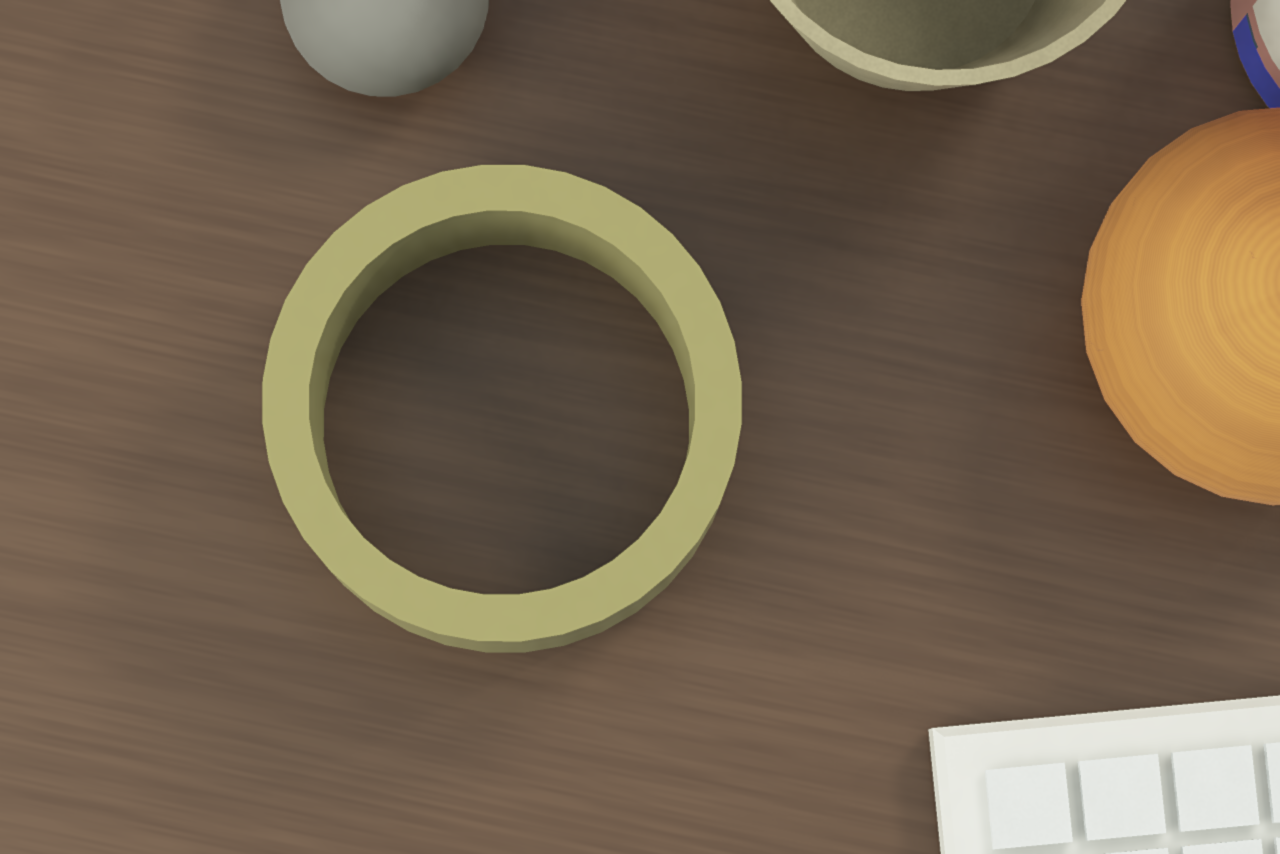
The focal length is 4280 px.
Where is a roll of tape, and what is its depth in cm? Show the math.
Position in the image: (436, 233)
Edges: (417, 633), (584, 179)
Apparent size = sqrt((584 - 417)^2 + (633 - 179)^2) = 484 px
Physical size: about 9.5 cm
Depth = focal length * physical size / apparent size = 4280 * 9.5 / 484 = 84.0 cm
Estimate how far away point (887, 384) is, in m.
0.888
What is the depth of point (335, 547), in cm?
83.6
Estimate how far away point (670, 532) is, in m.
0.837
